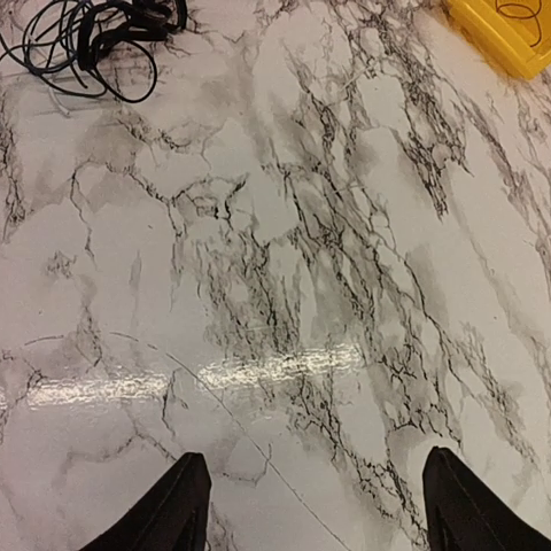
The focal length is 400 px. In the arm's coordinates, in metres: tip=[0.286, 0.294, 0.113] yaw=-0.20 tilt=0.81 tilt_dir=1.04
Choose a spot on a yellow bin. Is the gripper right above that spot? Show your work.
Yellow bin: pixel (503, 37)
Going straight down, the gripper lands at: (250, 433)
Error right in the picture ≈ 0.218 m
Error up in the picture ≈ 0.333 m
Picture right, in the arm's axes = (cos(yaw), sin(yaw)) = (cos(-0.20), sin(-0.20)) = (0.980, -0.199)
Picture up, in the arm's axes = (-sin(yaw), cos(yaw)) = (0.199, 0.980)
Move = error right × picture right + error up × picture up = 0.218 × (0.980, -0.199) + 0.333 × (0.199, 0.980) = (0.280, 0.283) m
New position = tip + move = (0.286, 0.294) + (0.280, 0.283) = (0.566, 0.577) m
Length of the move = √(0.280² + 0.283²) = 0.398 m
Lined up (within 0.02 m)? 0.398 ≥ 0.02, so no
